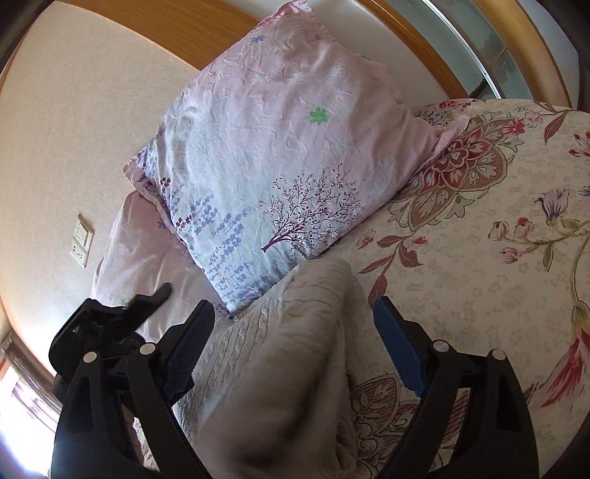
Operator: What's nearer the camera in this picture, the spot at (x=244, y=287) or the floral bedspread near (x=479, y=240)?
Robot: The floral bedspread near (x=479, y=240)
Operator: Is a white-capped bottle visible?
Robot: No
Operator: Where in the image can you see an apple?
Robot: I don't see an apple.
